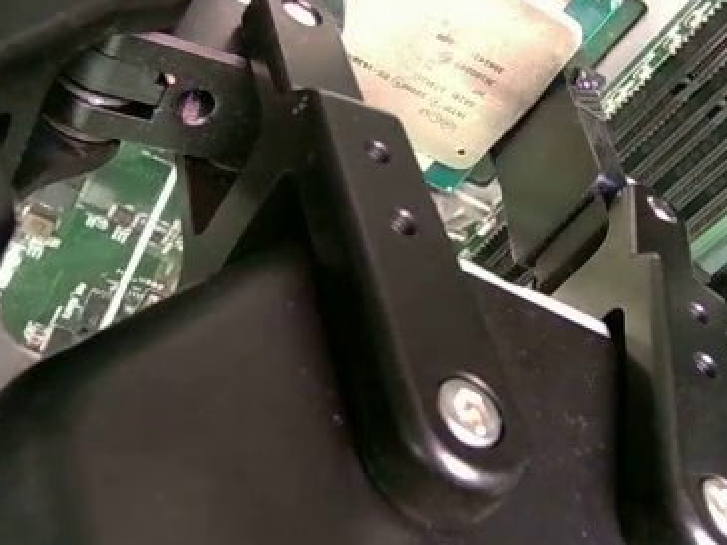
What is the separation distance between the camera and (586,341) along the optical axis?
96mm

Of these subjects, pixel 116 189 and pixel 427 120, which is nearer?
pixel 427 120

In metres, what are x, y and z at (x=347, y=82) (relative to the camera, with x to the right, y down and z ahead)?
(-0.002, -0.026, 0.105)

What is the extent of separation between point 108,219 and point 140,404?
135mm

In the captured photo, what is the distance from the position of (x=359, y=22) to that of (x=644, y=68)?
57 millimetres

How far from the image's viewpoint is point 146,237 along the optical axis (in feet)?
0.630

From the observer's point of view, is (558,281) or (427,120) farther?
(427,120)

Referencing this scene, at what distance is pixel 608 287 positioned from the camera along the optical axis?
0.367ft

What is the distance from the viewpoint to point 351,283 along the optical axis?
0.075 metres

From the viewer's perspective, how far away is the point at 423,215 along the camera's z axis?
0.281ft

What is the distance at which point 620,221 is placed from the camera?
12.1 centimetres

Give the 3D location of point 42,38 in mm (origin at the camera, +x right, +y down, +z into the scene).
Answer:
(-35, -25, 84)

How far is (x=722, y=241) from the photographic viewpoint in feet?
0.599

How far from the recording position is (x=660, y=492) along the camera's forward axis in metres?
0.075

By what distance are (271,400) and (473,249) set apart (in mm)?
126

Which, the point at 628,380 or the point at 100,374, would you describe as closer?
the point at 100,374

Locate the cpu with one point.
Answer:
(453, 26)
